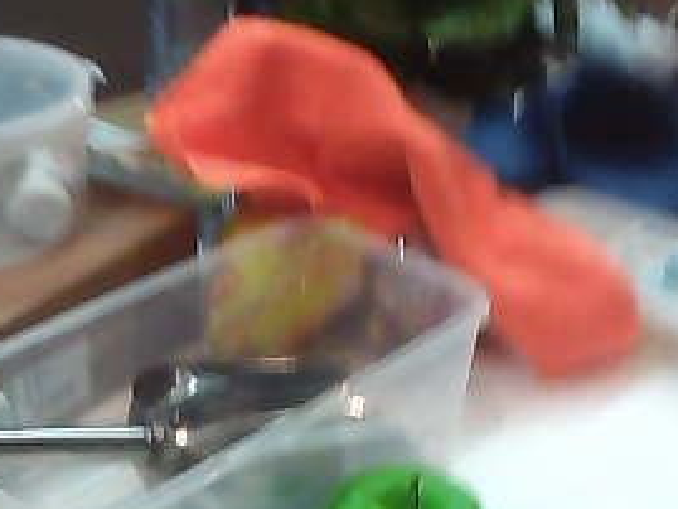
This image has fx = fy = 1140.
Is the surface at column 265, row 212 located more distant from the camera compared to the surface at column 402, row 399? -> yes
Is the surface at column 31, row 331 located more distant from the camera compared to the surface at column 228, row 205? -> no
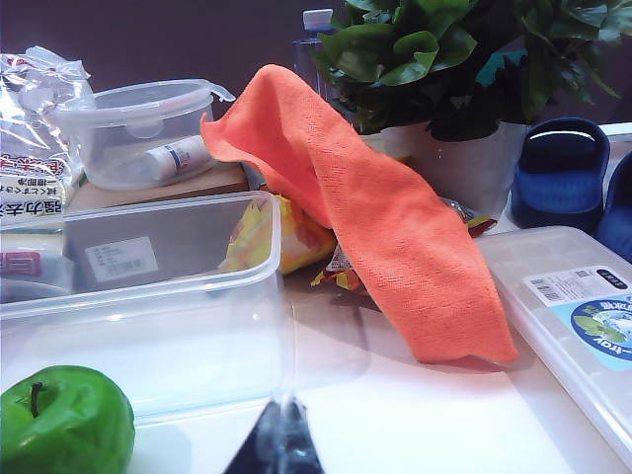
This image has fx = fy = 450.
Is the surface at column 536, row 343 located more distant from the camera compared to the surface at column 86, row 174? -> no
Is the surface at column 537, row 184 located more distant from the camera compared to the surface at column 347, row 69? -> yes
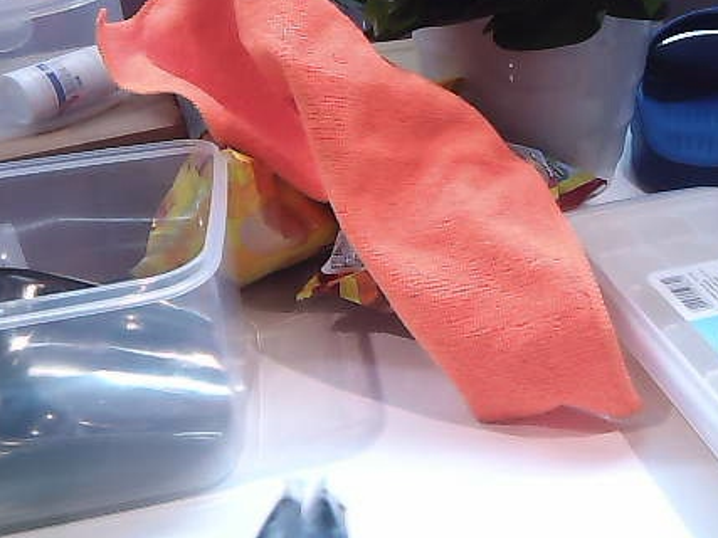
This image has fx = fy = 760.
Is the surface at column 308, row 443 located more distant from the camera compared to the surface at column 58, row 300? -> yes
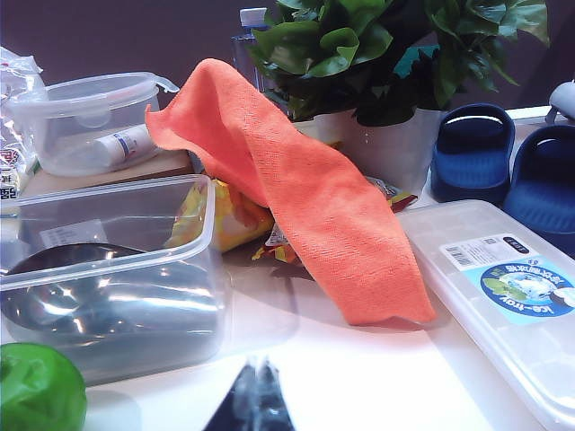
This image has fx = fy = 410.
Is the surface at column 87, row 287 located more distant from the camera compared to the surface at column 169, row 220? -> no
